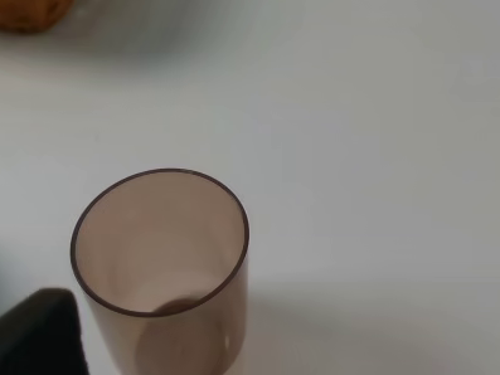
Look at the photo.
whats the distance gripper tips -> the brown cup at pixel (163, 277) Measured from the fingertips, the brown cup at pixel (163, 277) is 28.7 cm away.
